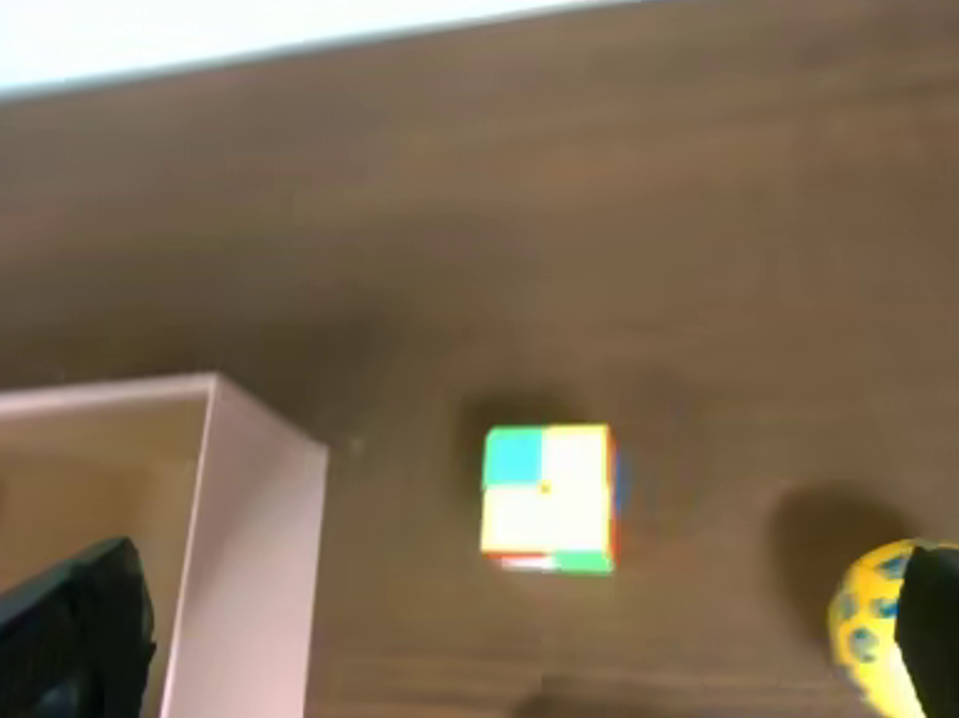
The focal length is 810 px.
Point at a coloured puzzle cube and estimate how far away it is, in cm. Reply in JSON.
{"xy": [550, 463], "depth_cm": 33.0}
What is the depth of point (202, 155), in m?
0.524
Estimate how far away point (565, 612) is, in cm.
35.0
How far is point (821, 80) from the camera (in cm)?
45.7
